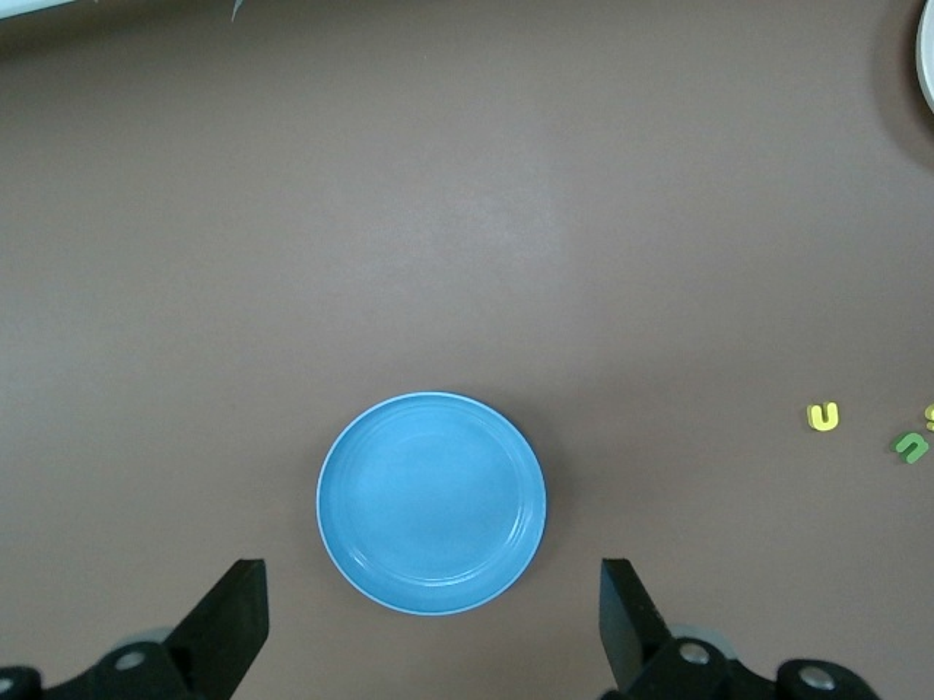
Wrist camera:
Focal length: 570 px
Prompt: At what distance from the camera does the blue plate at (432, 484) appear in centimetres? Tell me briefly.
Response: About 50.5 cm from the camera.

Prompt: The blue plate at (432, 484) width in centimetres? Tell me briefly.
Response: About 19.8 cm across.

